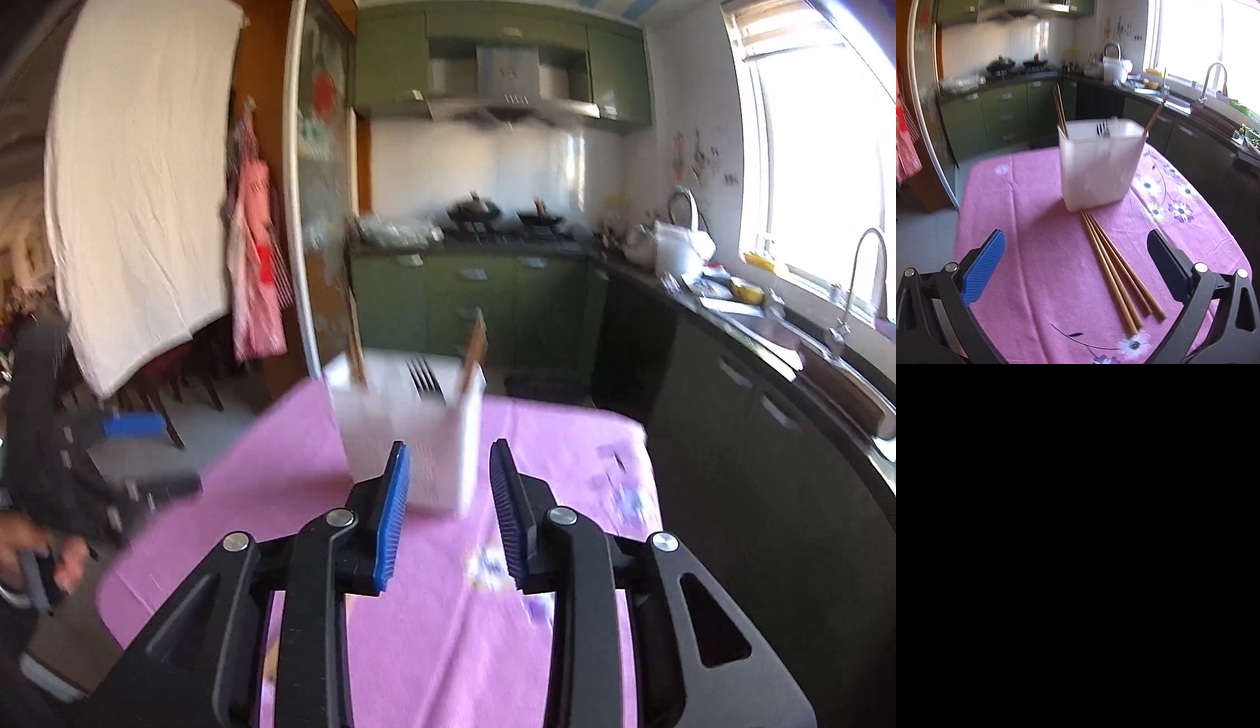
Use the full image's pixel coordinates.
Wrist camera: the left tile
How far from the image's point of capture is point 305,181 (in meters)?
1.189

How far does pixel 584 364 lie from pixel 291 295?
4.984ft

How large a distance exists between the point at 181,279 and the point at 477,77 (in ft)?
5.925

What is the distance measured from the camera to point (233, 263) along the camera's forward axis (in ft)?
3.627

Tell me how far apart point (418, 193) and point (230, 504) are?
2.132 m

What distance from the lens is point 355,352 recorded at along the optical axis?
351 millimetres

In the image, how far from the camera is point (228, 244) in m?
1.113

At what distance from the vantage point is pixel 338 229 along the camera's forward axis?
5.288 feet

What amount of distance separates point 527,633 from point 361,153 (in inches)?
89.75

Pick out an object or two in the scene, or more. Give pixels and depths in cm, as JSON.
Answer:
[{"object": "holder", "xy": [408, 430], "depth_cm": 30.2}]

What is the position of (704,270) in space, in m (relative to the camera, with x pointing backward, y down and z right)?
(-1.034, -0.386, 1.019)

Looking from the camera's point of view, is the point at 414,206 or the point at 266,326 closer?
the point at 266,326

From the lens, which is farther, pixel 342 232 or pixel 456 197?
pixel 456 197

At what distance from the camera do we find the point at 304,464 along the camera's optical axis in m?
0.429

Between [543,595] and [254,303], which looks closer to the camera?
[543,595]

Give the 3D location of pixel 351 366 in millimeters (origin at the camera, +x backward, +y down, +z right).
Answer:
(-349, -3, -97)

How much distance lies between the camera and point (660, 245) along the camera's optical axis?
109.9 centimetres

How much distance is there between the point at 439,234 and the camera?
1.824m
